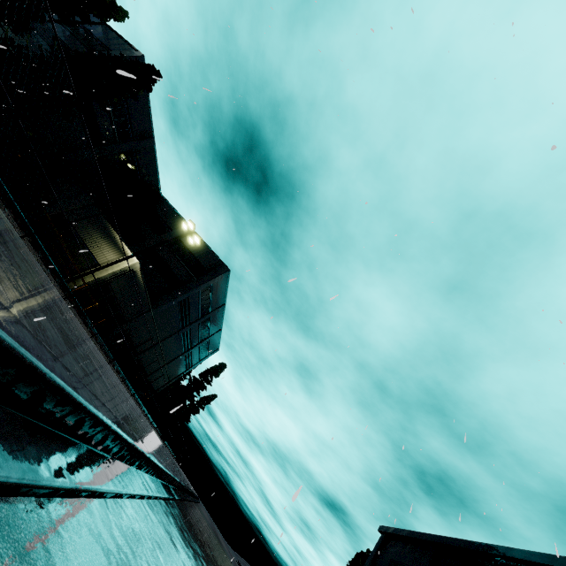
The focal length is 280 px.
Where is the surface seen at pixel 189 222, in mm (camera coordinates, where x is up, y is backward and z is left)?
(5014, -23422, 7722)

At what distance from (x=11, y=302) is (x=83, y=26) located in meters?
41.2

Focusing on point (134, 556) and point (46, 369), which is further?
point (134, 556)

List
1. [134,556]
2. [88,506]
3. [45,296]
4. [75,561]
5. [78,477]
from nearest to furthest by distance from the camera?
[75,561] < [78,477] < [88,506] < [134,556] < [45,296]

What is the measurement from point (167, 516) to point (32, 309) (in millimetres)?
4558

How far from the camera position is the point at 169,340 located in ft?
120

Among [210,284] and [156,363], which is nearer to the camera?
[210,284]

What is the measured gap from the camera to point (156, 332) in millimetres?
33500

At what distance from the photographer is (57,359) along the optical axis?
5.89ft

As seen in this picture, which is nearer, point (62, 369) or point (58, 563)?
point (58, 563)

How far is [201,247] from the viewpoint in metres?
35.9

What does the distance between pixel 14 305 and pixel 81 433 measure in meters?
1.07

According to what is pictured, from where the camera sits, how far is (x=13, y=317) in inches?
53.9

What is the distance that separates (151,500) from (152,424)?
26865mm

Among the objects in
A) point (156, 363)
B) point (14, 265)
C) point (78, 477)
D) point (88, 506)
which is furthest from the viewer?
point (156, 363)

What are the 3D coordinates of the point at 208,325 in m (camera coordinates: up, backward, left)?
(-6.34, -42.69, 11.27)

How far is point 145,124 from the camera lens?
105ft

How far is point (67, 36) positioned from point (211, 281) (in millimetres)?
26400

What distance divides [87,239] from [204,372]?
5113 cm

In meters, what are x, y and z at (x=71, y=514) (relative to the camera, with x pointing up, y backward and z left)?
(-1.27, -1.55, 1.16)

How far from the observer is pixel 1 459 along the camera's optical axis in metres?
1.08

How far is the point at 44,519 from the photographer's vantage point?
128cm

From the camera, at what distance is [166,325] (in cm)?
3388
